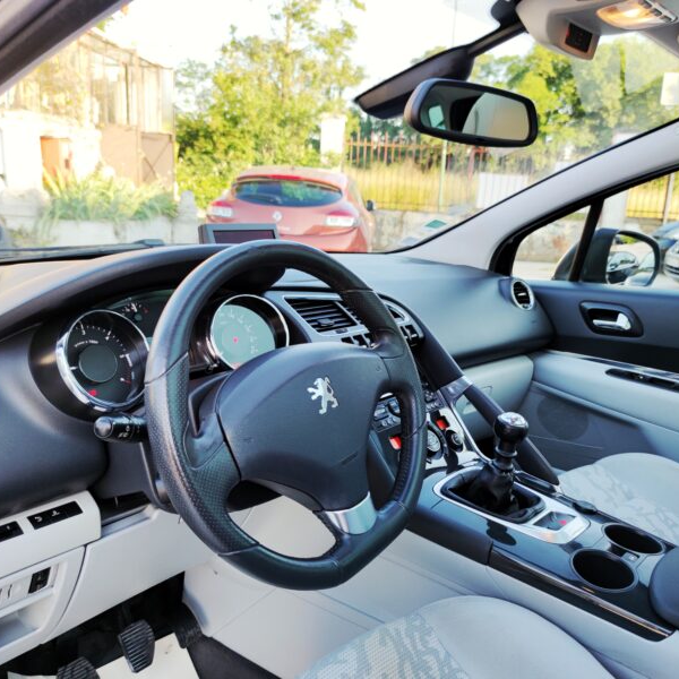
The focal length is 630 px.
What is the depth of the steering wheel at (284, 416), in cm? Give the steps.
Edges: (284, 240), (284, 589)
Actual span ≈ 38.8 cm
Apparent span = 589 - 240 = 349 px
Depth = focal length × actual span / apparent span = 630 × 38.8 / 349 = 70.0 cm
